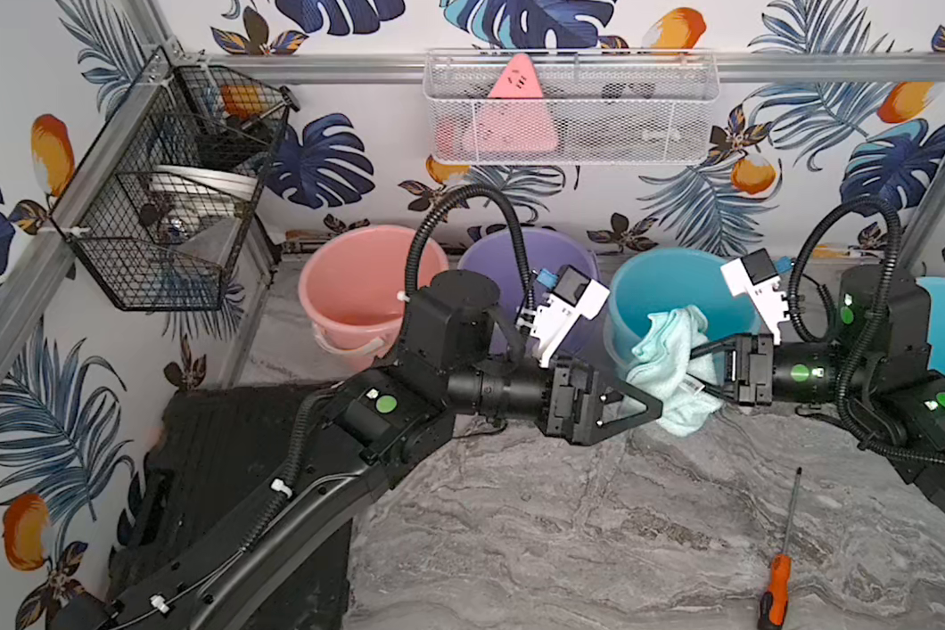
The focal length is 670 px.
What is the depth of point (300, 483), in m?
0.464
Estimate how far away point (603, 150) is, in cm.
92.2
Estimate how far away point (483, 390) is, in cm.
56.4
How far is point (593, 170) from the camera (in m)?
1.123
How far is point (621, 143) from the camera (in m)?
0.918
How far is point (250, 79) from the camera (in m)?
0.950
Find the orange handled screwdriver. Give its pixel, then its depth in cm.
(772, 616), 81.9 cm
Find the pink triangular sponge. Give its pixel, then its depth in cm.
(514, 118), 92.5 cm
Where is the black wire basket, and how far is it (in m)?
(158, 215), 0.845 m
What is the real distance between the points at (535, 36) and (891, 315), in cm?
64.2
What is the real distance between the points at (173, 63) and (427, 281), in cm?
67.7
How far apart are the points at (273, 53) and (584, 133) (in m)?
0.459
